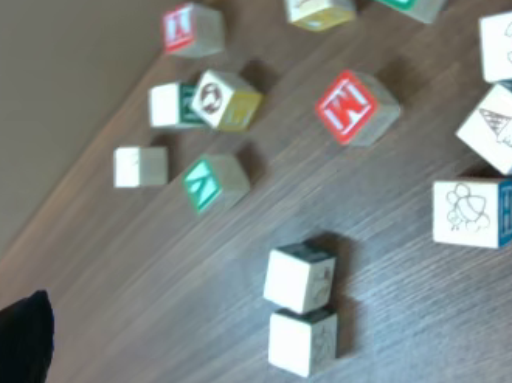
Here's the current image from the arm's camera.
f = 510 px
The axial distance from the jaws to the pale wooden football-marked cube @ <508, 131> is 0.136 meters.
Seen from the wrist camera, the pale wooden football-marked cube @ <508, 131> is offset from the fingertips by 0.095 meters to the right.
